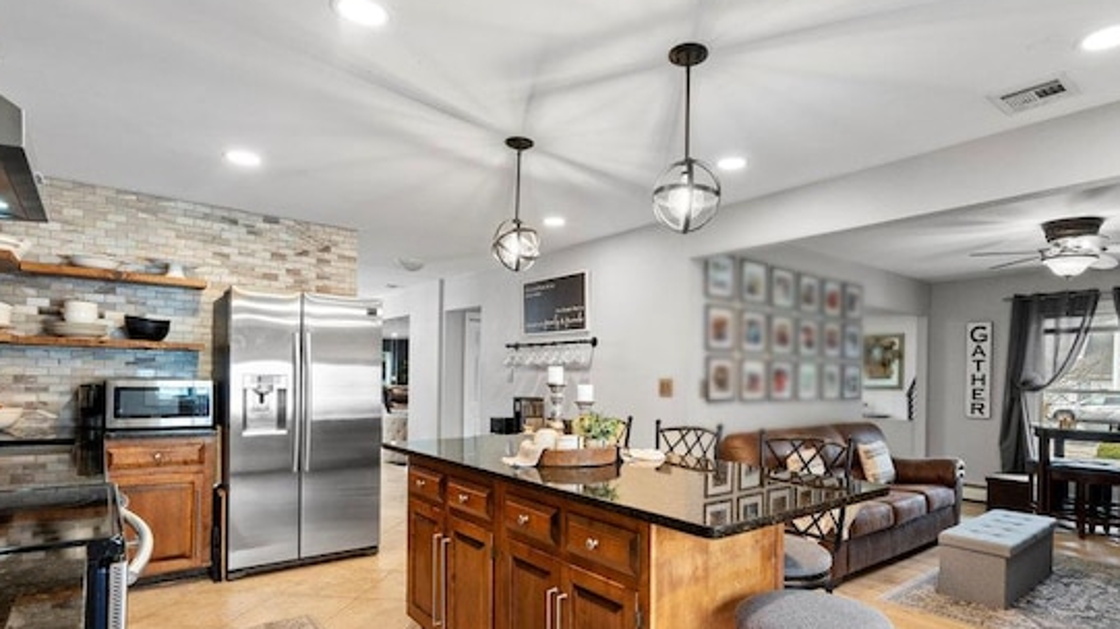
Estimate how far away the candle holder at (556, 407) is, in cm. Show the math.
Edge pixels: (556, 383), (556, 431)
True size ~ 22.3 cm
Apparent size = 431 - 383 = 48 px
Focal length ~ 640 px
Distance from the camera = focal length * true size / apparent size = 640 * 22.3 / 48 = 297.3 cm
